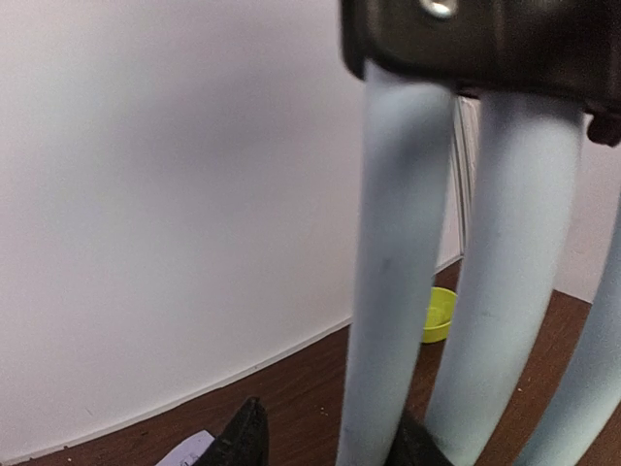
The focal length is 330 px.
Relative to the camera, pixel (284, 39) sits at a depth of 46 centimetres.
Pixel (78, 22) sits 31 centimetres from the camera.
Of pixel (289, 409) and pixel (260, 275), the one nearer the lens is pixel (289, 409).
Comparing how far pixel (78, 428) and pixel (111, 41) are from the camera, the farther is pixel (78, 428).
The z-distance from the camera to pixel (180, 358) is 49 centimetres.
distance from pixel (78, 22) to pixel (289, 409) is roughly 65 centimetres
